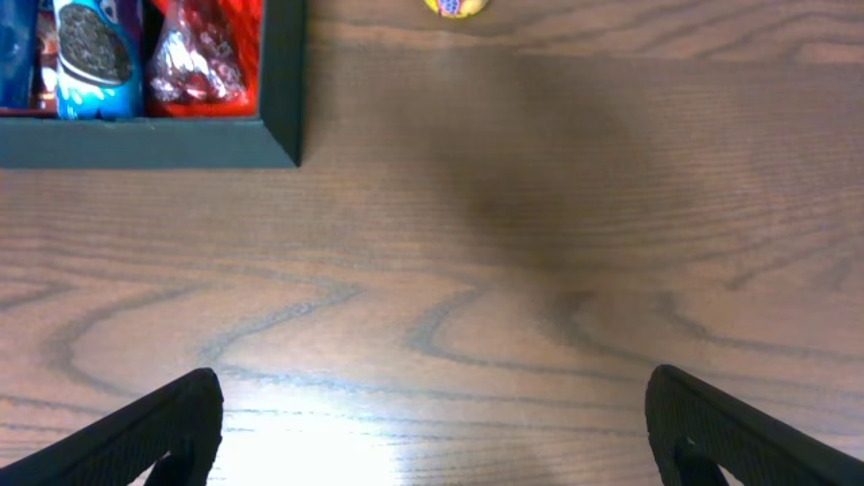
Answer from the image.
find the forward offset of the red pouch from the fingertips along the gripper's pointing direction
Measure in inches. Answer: around 8.7 inches
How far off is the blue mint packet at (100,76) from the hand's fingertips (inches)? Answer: around 10.5 inches
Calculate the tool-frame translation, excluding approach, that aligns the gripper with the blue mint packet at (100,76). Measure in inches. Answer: 7.3 inches left, then 2.1 inches up
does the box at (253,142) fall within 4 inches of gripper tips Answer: no
